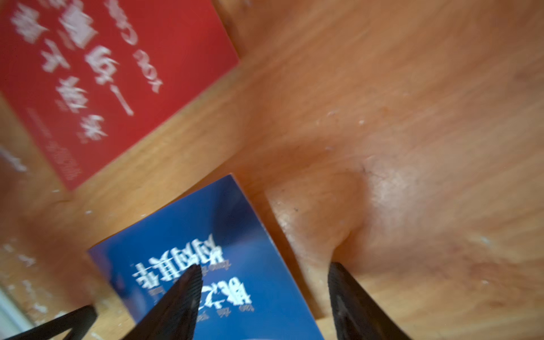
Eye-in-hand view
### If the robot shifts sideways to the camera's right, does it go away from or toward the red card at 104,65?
away from

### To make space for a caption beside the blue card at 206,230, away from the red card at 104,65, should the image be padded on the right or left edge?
right

